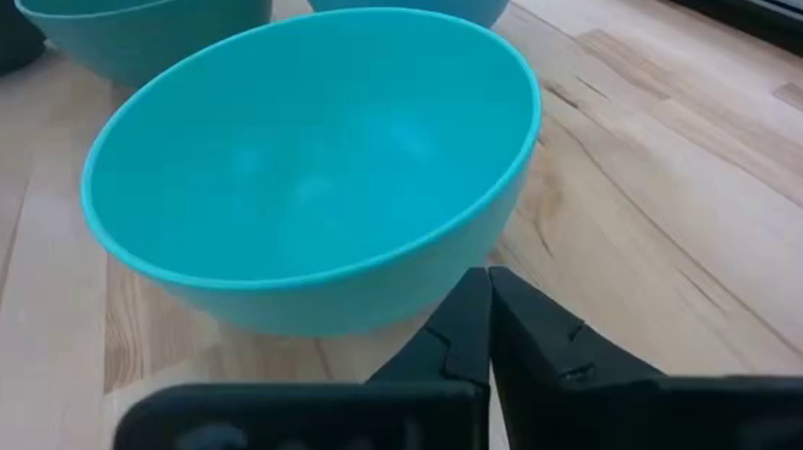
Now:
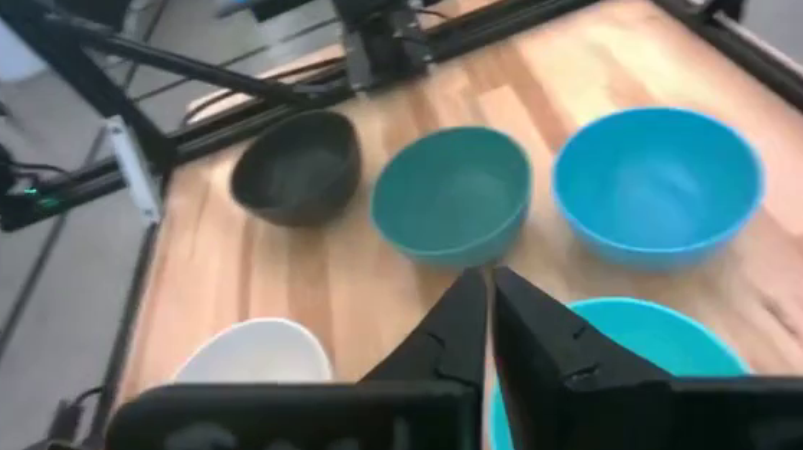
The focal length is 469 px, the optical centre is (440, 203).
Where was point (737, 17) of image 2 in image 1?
out of view
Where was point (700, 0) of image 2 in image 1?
out of view
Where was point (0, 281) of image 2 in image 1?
out of view
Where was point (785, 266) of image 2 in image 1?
[566, 57]
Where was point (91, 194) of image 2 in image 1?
out of view
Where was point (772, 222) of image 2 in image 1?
[552, 28]
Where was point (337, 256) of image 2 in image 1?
out of view
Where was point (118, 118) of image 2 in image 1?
out of view
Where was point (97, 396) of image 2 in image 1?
out of view
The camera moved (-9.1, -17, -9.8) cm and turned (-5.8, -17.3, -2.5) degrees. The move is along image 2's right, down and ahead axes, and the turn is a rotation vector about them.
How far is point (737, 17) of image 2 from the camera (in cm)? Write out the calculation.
In image 1: out of view, so can't triangulate
Estimated depth ≈ 55.5 cm
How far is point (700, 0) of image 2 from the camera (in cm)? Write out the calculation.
In image 1: out of view, so can't triangulate
Estimated depth ≈ 58.0 cm
